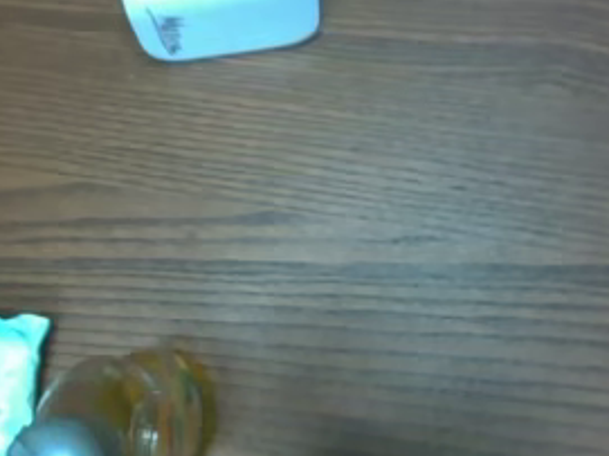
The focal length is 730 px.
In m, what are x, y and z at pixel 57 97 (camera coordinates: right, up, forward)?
(-0.134, 0.071, 0.385)

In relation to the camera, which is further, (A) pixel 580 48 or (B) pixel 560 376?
(A) pixel 580 48

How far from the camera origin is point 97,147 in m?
0.38

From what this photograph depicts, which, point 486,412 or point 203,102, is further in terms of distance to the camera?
point 203,102

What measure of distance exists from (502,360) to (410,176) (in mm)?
99

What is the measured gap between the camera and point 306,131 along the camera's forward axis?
37.8cm

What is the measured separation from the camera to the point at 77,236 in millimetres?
373

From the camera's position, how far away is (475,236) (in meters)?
0.37

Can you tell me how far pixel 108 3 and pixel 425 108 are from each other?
17.6 centimetres

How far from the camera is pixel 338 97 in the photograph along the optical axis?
0.38 meters

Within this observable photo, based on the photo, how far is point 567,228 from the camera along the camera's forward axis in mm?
367

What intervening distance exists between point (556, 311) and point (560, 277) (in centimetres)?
1.6

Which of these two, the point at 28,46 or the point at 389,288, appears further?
the point at 28,46

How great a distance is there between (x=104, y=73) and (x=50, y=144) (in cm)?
4.8

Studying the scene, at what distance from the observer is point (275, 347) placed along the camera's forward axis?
0.36 meters

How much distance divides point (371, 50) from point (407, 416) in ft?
0.60

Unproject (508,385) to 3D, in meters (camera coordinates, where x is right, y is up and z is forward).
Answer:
(0.095, -0.075, 0.356)

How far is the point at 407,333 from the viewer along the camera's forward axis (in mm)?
361

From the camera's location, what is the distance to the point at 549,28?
0.38 m

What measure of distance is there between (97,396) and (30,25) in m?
0.25

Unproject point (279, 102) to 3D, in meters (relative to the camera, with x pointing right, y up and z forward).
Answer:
(-0.014, 0.064, 0.380)
